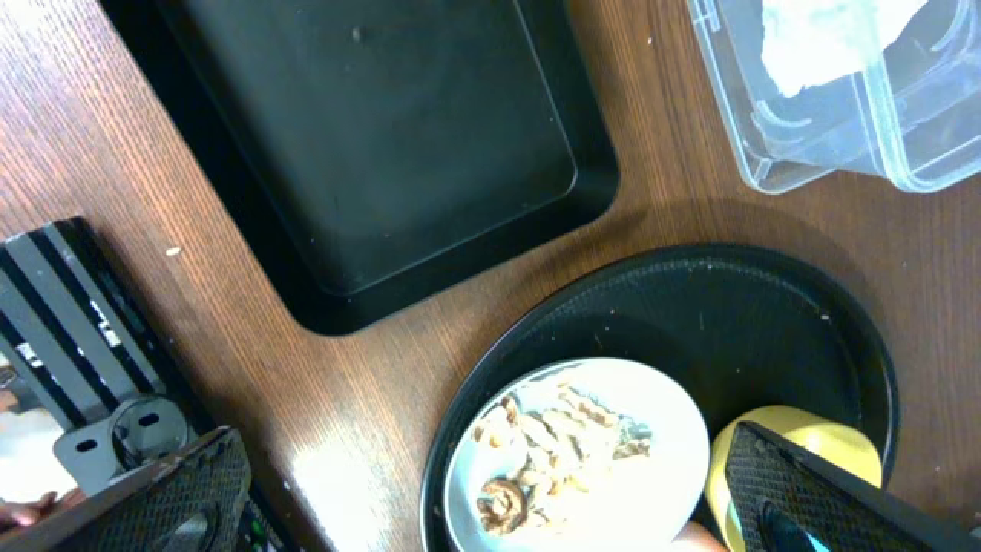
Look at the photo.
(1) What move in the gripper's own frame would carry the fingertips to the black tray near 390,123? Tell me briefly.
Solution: 5.6 cm to the left, 2.7 cm up and 21.4 cm forward to get there.
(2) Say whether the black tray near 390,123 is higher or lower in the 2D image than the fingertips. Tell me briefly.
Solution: The black tray near 390,123 is higher in the 2D image.
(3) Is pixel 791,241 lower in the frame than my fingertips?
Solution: No.
